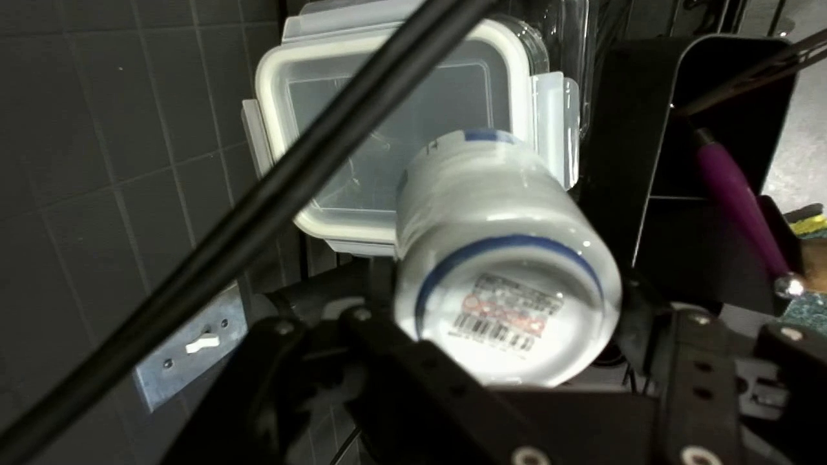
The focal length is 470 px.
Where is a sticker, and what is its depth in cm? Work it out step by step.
Pixel: (506, 310)
Edge pixels: (463, 302), (545, 326)
Apparent span = √((545 - 463)² + (326 - 302)²) = 85 px
Actual span ≈ 2.7 cm
Depth = focal length · actual span / apparent span = 470 · 2.7 / 85 = 14.9 cm
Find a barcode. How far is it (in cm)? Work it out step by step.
Pixel: (472, 325)
Edge pixels: (456, 318), (532, 345)
Apparent span = √((532 - 456)² + (345 - 318)²) = 81 px
Actual span ≈ 2.6 cm
Depth = focal length · actual span / apparent span = 470 · 2.6 / 81 = 15.1 cm
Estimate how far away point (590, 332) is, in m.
0.14
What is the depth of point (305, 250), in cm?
54.1
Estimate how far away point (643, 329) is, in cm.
13.3
